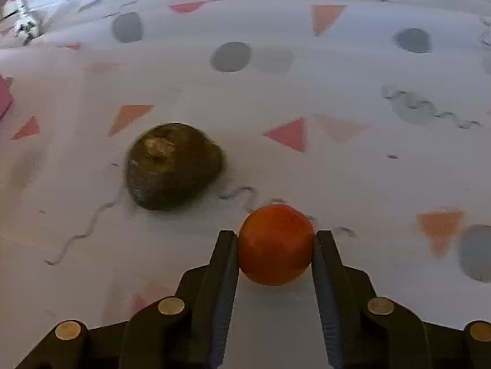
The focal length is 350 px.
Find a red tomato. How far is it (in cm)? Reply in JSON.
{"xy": [277, 233], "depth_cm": 11.5}
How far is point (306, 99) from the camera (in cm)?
21.0
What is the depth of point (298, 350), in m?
0.114
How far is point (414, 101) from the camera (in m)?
0.206
